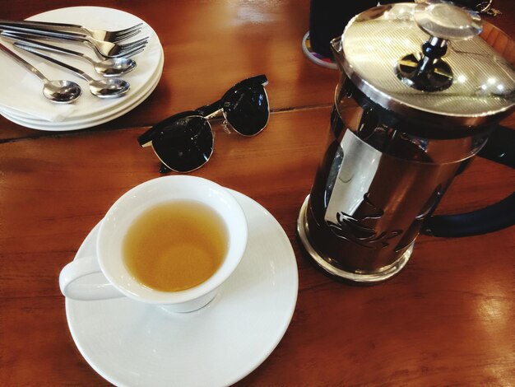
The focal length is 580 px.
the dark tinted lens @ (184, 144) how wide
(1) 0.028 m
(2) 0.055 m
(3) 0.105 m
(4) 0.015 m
2
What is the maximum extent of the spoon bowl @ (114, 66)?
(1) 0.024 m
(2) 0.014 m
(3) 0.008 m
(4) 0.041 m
4
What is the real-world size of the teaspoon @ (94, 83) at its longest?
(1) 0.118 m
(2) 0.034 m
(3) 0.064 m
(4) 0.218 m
1
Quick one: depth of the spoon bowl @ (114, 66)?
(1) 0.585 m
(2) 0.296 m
1
